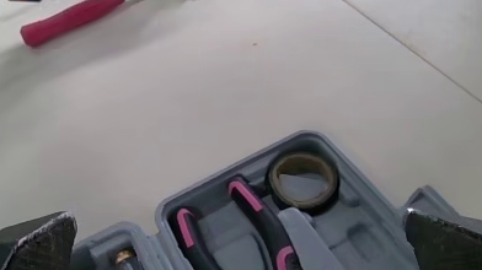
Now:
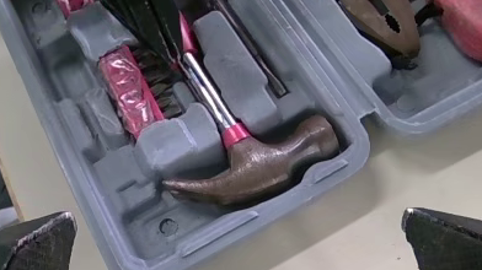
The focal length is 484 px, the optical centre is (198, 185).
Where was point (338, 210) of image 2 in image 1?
out of view
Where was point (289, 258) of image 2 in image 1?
out of view
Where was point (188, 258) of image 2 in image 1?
out of view
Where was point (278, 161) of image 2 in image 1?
out of view
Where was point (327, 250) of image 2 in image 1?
out of view
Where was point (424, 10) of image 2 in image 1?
out of view
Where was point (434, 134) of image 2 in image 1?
out of view
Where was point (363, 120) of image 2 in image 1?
out of view
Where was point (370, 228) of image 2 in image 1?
out of view
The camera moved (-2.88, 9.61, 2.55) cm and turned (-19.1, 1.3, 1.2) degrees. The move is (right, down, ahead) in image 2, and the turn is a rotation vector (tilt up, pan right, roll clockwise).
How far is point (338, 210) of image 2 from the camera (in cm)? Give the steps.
Same point in image 1: out of view, so can't triangulate
Estimated depth: about 20.0 cm
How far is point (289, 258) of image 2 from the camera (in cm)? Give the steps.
Same point in image 1: out of view, so can't triangulate
Estimated depth: about 19.8 cm
